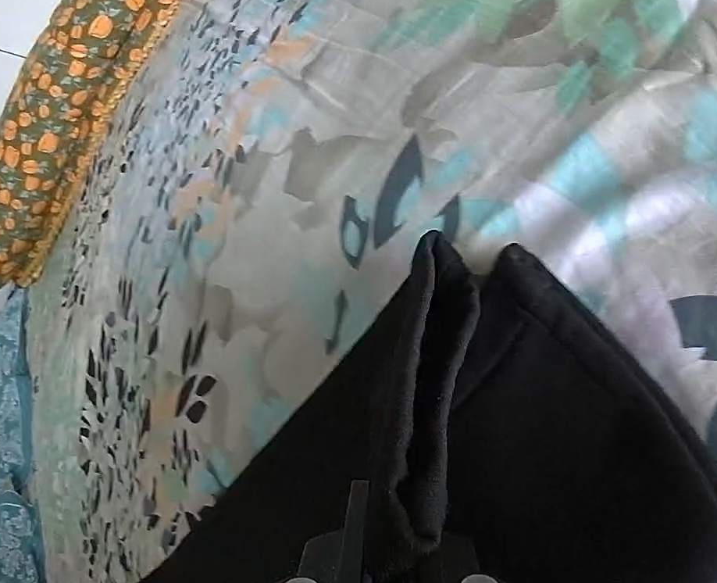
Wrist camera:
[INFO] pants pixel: [572, 459]
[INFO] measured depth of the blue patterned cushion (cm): 96.8
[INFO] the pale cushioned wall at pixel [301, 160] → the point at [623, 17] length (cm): Not visible.
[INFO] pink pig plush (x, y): Not in this picture.
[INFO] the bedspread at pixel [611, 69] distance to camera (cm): 16.2
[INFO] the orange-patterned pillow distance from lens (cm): 83.1
